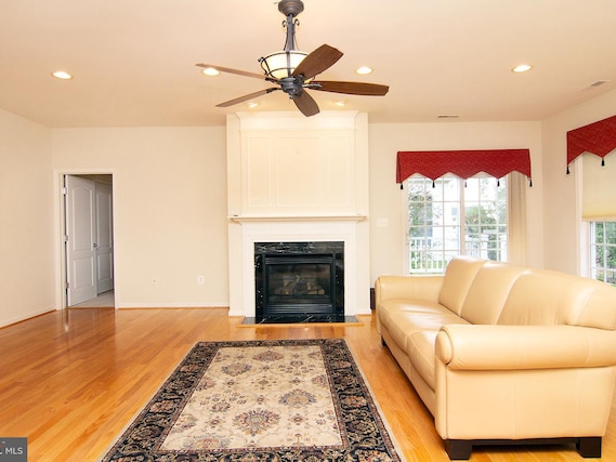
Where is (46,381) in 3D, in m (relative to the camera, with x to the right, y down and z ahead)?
(-2.00, 1.15, 2.74)

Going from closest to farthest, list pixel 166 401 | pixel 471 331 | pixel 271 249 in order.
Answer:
pixel 471 331, pixel 166 401, pixel 271 249

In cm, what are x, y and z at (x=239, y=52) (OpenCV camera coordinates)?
(-57, -149, 306)

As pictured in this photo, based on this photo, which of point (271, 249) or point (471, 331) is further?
point (271, 249)

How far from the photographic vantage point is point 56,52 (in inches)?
116

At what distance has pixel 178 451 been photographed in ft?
6.13

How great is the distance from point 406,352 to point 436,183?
3.59m

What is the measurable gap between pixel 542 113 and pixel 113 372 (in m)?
5.79

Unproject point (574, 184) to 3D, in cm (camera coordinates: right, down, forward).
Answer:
(340, -59, 478)

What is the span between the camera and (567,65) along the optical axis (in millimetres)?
3472

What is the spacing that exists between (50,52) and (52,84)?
825 millimetres

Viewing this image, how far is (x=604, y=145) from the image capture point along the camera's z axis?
425 centimetres

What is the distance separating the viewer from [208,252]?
5.30 meters

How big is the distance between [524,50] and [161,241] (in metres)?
4.81

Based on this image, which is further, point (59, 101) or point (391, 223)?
point (391, 223)

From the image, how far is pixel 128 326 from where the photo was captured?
4321mm

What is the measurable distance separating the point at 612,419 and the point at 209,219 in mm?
4649

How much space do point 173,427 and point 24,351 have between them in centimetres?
236

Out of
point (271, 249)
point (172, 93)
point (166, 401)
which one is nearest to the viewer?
point (166, 401)

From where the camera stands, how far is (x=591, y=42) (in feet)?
9.97

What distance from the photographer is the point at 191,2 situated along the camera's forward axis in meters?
2.34

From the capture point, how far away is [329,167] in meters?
4.74
